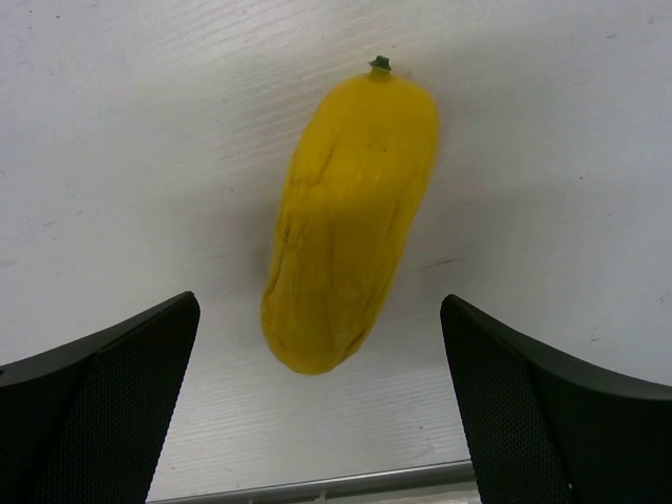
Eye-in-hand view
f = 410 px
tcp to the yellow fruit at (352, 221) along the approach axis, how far Approximately 0.2 inches
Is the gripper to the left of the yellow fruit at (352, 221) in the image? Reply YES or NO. YES
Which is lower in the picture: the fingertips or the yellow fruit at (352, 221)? The fingertips
